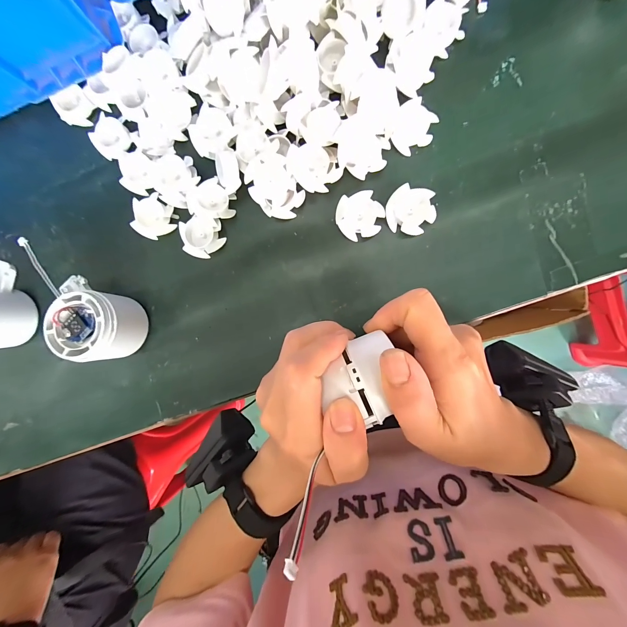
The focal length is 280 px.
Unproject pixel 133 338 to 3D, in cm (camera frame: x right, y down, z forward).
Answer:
(-16.4, 2.3, 25.4)

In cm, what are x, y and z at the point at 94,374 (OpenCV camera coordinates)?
(-21.8, 6.1, 27.8)

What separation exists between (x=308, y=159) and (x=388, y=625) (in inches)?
12.62

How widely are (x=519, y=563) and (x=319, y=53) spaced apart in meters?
0.393

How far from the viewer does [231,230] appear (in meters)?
0.266

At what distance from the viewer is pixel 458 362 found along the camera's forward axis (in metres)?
0.144

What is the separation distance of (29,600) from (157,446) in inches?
11.58

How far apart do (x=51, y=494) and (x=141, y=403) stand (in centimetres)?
33.4

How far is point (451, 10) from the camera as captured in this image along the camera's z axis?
23.1cm

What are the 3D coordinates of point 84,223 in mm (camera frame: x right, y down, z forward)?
(-226, -89, 275)

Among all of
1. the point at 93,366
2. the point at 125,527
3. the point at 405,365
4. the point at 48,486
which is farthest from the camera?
the point at 125,527

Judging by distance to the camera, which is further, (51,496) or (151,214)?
(51,496)

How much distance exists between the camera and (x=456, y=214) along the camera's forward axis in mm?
241

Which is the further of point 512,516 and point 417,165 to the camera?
point 417,165

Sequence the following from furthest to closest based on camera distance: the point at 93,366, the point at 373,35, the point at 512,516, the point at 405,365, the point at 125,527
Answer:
the point at 125,527 → the point at 93,366 → the point at 373,35 → the point at 512,516 → the point at 405,365

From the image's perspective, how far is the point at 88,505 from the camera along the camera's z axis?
46.1 centimetres

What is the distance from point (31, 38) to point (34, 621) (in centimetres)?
60.4

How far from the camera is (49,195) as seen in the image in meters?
0.284

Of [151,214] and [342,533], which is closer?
[342,533]

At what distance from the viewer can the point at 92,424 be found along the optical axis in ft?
0.929

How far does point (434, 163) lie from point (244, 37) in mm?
188

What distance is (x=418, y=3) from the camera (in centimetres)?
22.3

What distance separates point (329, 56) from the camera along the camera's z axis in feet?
0.770
